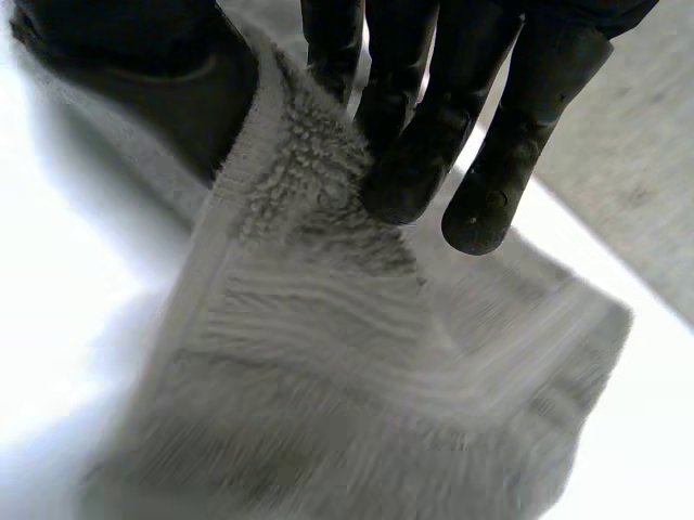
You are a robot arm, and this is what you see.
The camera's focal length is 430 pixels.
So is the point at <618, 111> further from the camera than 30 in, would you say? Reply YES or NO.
NO
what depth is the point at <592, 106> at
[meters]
0.567 m
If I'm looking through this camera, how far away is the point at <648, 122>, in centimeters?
53.0 cm
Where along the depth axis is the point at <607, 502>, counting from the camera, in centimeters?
33.7 cm
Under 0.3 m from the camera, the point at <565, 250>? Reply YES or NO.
NO
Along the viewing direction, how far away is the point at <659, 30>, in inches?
20.1 in
